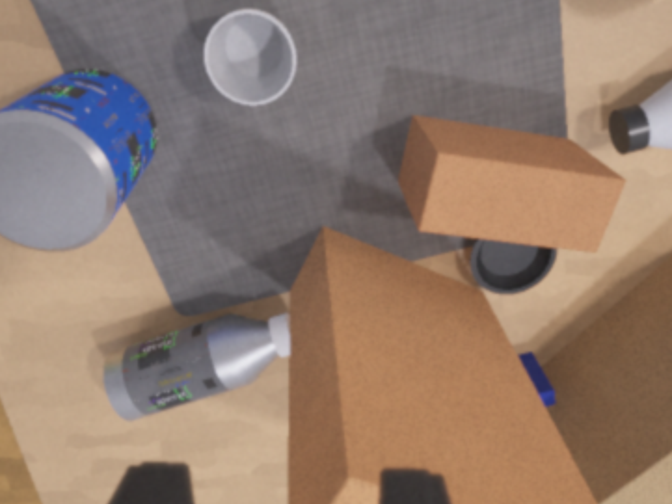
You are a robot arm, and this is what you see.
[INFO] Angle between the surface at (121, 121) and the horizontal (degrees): 90
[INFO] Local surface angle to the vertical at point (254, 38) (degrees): 90
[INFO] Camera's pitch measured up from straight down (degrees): 28
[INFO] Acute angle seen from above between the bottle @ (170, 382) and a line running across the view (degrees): 18
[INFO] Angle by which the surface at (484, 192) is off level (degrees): 0
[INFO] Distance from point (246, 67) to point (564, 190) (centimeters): 20.5
